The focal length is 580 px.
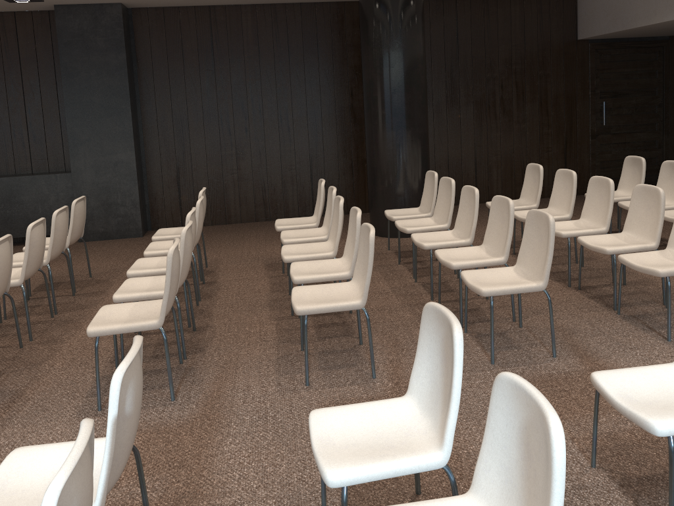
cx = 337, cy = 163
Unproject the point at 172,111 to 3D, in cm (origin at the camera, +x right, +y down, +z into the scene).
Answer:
(-234, -75, 822)

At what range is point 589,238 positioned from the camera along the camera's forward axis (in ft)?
15.6

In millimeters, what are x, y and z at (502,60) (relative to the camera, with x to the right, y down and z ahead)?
(2544, -1580, 8867)

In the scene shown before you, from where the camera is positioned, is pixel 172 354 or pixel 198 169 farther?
pixel 198 169

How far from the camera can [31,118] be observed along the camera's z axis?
7954 millimetres

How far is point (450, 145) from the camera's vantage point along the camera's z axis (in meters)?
8.87

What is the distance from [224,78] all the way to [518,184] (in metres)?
4.81

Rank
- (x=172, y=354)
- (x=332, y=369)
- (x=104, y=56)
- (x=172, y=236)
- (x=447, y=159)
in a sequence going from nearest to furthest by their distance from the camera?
(x=332, y=369) < (x=172, y=354) < (x=172, y=236) < (x=104, y=56) < (x=447, y=159)

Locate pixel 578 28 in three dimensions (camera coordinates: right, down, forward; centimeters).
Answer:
(376, -210, 896)

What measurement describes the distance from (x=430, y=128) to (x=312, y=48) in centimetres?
216

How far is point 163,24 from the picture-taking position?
809cm

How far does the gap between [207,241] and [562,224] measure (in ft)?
14.3

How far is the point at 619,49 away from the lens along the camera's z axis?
9.15 m

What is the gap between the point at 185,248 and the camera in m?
4.01

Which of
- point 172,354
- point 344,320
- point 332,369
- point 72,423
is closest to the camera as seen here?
point 72,423

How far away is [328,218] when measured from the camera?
5.62 metres

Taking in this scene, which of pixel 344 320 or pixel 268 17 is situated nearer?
pixel 344 320

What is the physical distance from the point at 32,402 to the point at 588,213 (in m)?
4.68

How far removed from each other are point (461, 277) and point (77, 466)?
3.22m

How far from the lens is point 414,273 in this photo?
17.5 ft

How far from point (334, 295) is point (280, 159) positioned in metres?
4.93

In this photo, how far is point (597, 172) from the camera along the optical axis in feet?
30.5

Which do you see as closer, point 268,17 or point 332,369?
point 332,369
